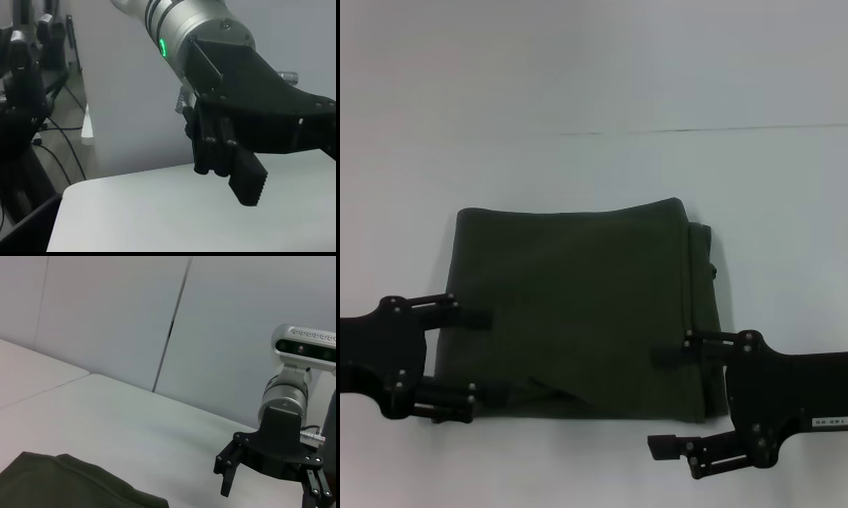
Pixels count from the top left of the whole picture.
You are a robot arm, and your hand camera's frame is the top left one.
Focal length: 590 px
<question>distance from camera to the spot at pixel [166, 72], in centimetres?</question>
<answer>79.0</answer>
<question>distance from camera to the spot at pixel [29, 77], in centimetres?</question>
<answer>148.8</answer>
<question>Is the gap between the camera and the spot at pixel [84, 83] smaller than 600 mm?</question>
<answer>No</answer>
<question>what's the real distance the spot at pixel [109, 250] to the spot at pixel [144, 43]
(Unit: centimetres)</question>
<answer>29.5</answer>
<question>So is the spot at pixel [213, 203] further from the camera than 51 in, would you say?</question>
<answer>No</answer>
